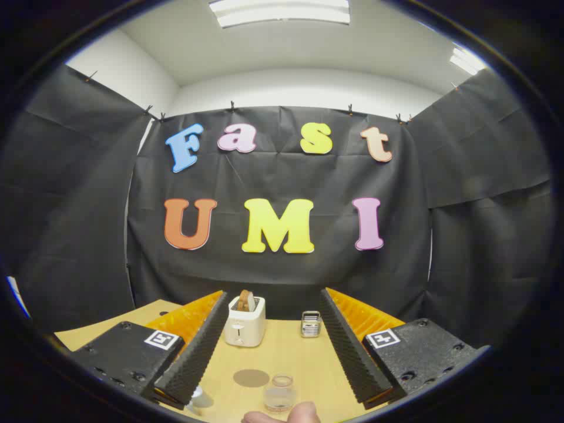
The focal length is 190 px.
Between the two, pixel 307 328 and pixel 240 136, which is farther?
pixel 240 136

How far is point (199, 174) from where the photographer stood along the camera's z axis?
1.012 m

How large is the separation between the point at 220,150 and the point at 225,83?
3.339 ft

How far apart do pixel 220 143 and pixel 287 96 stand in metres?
0.680

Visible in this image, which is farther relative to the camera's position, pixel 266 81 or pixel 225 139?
pixel 266 81

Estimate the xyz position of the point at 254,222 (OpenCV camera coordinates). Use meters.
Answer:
(-0.132, 0.059, 0.907)

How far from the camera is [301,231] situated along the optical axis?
0.883 meters

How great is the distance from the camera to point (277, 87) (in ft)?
4.086

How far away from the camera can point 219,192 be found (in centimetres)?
96.2

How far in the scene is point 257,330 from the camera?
0.492 meters

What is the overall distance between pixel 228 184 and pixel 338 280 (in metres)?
0.775

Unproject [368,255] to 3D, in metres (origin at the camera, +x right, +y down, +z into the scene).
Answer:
(0.415, 0.236, 0.839)

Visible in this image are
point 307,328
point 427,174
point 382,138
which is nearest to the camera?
point 307,328

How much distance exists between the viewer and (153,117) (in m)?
1.177

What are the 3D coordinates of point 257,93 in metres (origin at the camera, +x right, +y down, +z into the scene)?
(-0.177, -1.066, 1.238)

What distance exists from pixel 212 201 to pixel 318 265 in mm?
636

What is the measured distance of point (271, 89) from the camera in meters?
1.244

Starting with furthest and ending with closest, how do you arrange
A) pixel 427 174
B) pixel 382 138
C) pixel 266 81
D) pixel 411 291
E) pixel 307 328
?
pixel 266 81 → pixel 382 138 → pixel 427 174 → pixel 411 291 → pixel 307 328

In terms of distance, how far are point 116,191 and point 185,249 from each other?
0.670m

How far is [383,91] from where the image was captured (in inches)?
47.54

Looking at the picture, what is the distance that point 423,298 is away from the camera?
0.759 m

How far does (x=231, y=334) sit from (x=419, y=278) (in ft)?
3.157
